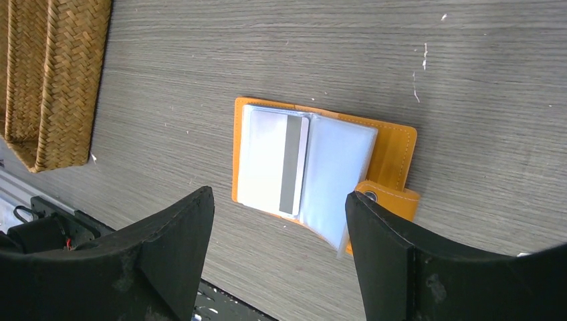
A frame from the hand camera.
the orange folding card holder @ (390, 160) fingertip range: 3.6 inches
